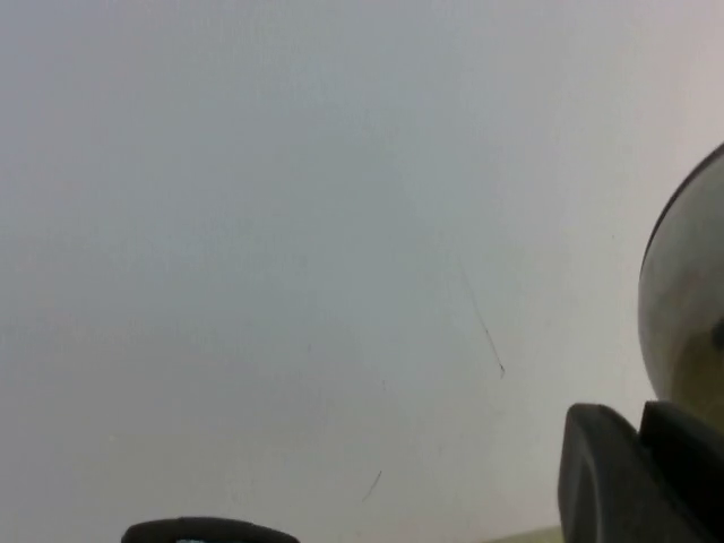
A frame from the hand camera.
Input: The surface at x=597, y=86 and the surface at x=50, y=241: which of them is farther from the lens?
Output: the surface at x=597, y=86
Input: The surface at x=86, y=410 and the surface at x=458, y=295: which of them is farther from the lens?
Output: the surface at x=458, y=295
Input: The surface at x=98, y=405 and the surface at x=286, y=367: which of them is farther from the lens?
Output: the surface at x=286, y=367
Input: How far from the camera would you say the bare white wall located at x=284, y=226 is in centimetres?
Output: about 40.8 cm
